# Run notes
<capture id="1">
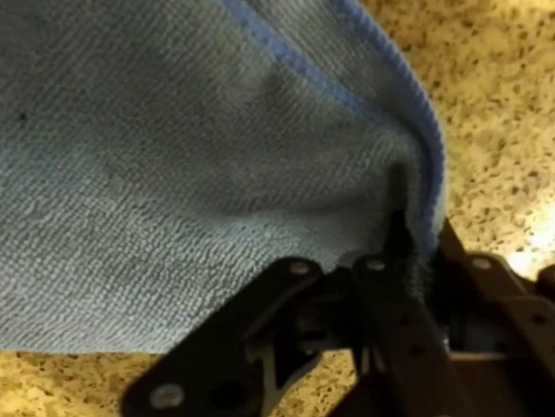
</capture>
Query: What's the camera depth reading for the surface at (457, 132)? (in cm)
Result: 15.2 centimetres
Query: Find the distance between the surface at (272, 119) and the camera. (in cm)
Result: 14.7 centimetres
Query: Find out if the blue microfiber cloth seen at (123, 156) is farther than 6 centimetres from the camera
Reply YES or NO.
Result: YES
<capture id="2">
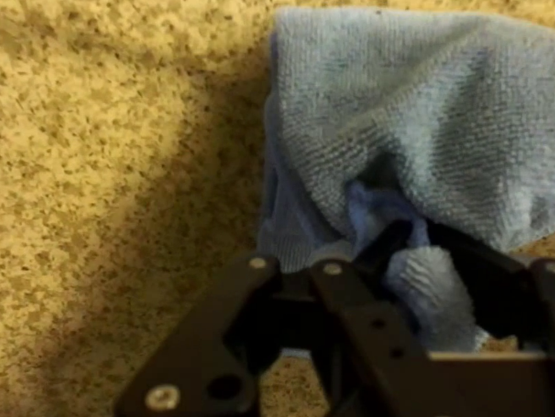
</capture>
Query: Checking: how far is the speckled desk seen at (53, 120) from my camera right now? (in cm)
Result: 23.3 centimetres
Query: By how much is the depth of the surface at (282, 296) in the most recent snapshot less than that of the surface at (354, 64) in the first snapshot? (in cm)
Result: 2.6 centimetres
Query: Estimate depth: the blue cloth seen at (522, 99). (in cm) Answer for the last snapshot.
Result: 14.0 centimetres
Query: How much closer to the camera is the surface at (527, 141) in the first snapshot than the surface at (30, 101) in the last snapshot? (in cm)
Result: 7.9 centimetres
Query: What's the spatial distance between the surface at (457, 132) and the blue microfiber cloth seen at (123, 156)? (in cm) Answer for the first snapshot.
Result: 10.2 centimetres
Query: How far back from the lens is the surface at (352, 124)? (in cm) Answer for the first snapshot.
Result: 14.5 centimetres
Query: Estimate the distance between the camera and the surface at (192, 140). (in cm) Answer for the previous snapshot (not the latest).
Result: 15.2 centimetres
